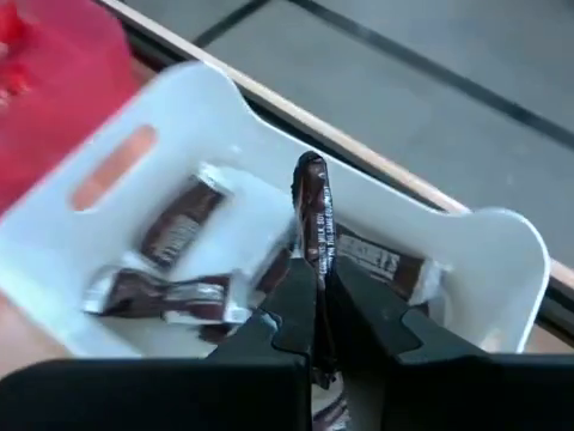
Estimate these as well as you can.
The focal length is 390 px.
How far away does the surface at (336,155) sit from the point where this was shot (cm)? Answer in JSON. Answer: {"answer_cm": 24.6}
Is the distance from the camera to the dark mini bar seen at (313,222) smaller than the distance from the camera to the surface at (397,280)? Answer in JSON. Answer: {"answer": true}
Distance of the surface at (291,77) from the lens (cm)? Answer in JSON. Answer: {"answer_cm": 148.3}
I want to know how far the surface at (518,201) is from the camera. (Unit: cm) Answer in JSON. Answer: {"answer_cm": 121.1}
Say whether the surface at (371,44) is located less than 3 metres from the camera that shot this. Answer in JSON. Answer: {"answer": true}
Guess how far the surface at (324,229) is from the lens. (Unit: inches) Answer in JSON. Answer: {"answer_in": 4.3}
